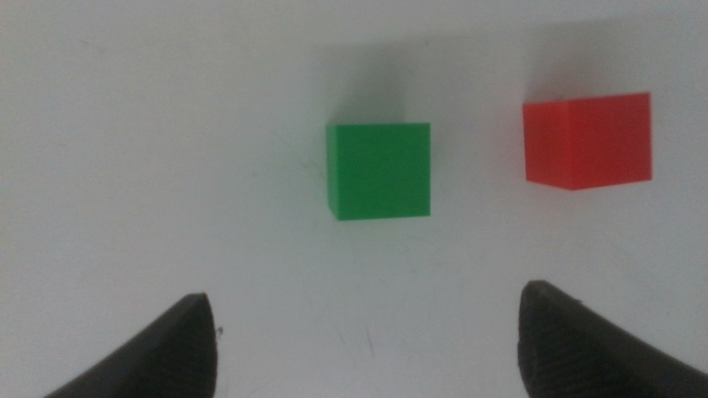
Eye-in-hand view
Moving from the red cube at column 589, row 133 to the green cube at column 377, row 153, does the horizontal pixel coordinate increase?
=> no
To guide a person at the camera from the green cube at column 377, row 153 to the red cube at column 589, row 133, do I say go left or right?
=> right
